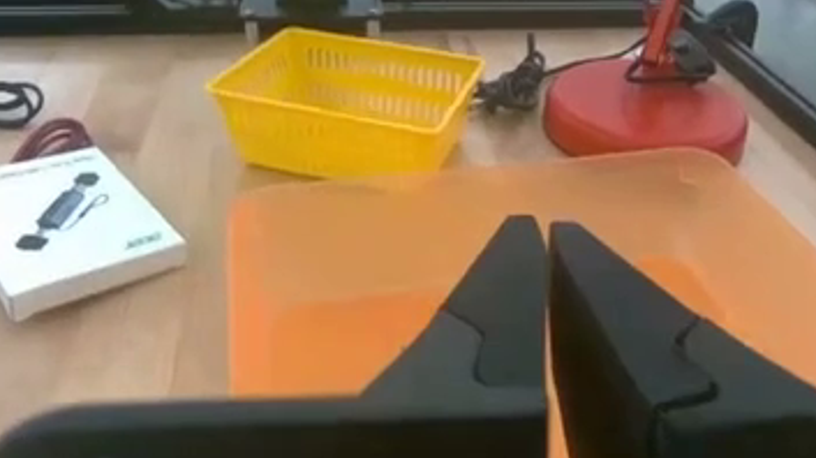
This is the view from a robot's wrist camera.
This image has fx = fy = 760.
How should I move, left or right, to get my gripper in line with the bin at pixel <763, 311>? Right.
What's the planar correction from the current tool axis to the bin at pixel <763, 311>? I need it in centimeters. 12.7 centimeters right; 14.8 centimeters down.
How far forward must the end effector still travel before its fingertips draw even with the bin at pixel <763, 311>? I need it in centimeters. Approximately 22.4 centimeters.
